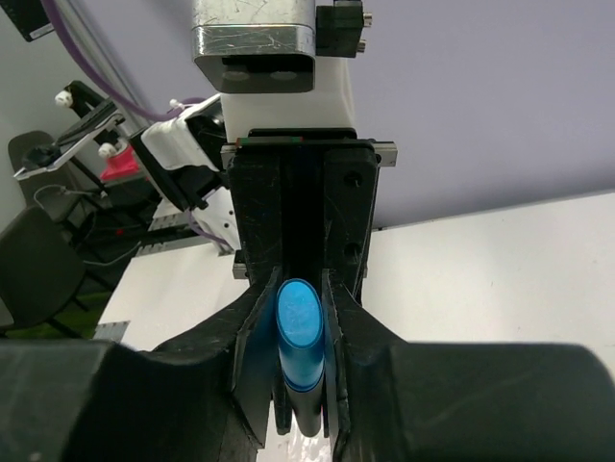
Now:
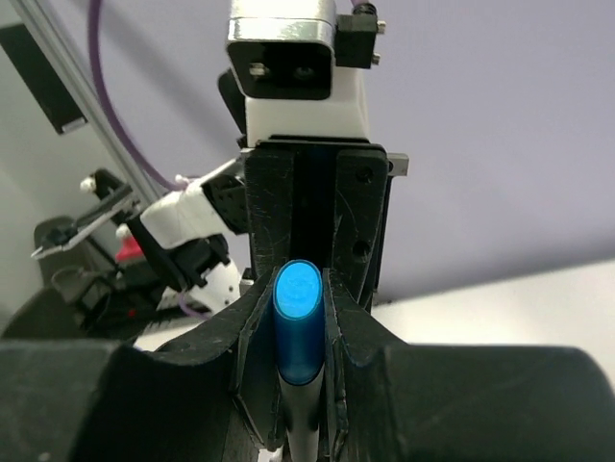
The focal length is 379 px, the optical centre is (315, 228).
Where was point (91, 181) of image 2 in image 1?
[67, 95]
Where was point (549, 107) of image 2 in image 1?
[566, 32]
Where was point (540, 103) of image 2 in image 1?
[557, 27]
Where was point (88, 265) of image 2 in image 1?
[71, 183]
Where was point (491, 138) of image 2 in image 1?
[500, 65]
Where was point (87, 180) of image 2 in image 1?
[63, 94]
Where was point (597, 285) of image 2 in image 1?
[582, 220]
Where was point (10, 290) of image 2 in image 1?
out of view
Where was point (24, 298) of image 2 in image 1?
[8, 216]
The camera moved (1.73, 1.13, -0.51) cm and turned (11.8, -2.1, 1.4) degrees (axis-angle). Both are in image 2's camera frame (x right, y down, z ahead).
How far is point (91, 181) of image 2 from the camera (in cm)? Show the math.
Same point in image 1: (67, 95)
Lens distortion: small
With the camera's turn undone = (67, 95) rotated by (-11.8, 2.1, -1.4) degrees = (95, 185)
Disparity in x = 95 - 91 = 4 px, too small to triangulate
Estimated depth ≈ 129.5 cm
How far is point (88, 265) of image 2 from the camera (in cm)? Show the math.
Same point in image 1: (71, 183)
Lens distortion: small
With the camera's turn undone = (71, 183) rotated by (-11.8, 2.1, -1.4) degrees = (91, 267)
Disparity in x = 91 - 88 = 3 px, too small to triangulate
Estimated depth ≈ 253.1 cm
